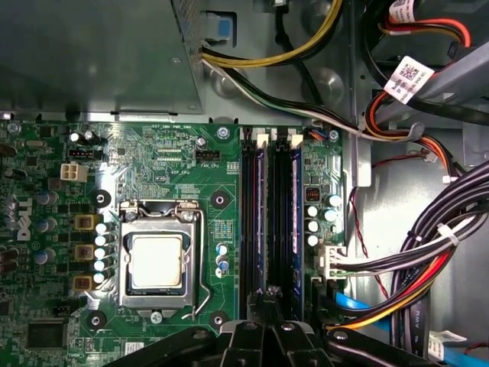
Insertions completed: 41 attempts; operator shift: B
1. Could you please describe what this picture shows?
The picture looks down into an open computer case with a green circuit board, bundles of colourful cables, and a black gripper at the bottom edge.
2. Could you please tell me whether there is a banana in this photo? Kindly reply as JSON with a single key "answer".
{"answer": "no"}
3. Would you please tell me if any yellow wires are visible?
Yes, there are yellow wires in view.
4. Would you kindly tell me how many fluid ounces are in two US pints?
Two US pints equal 32 US fluid ounces.
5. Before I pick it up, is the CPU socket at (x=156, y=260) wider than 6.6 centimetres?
No
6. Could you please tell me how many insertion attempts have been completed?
41 attempts
